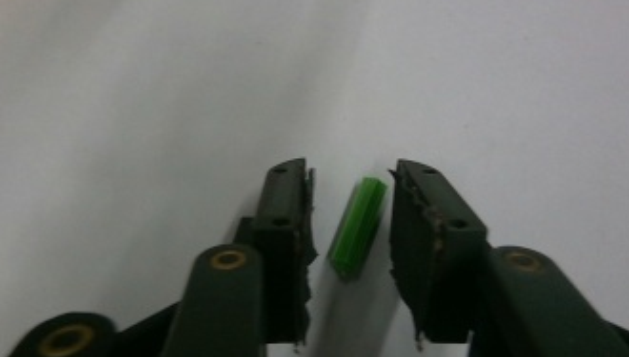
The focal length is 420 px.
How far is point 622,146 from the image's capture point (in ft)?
0.40

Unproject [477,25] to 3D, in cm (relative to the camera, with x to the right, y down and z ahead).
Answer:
(5.3, -4.9, 13.4)

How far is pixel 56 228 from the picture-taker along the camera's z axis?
110 millimetres

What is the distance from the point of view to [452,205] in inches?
2.97

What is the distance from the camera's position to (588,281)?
4.30 inches

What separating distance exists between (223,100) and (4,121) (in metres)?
0.06

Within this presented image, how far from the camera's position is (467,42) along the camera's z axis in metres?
0.13

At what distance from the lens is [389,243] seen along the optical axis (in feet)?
0.36

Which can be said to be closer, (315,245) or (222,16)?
(315,245)

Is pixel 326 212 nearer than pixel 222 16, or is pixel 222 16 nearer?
pixel 326 212

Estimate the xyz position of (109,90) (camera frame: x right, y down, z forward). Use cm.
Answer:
(-6.2, -2.6, 12.4)

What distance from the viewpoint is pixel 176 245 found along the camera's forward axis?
0.360ft

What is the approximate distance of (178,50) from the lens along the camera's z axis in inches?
5.07

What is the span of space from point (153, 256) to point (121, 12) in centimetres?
8.1

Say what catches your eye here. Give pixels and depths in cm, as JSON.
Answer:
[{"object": "small green plastic plug", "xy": [357, 228], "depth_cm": 10.7}]

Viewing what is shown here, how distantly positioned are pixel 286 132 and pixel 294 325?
6.1cm

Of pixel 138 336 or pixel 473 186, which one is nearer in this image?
pixel 138 336
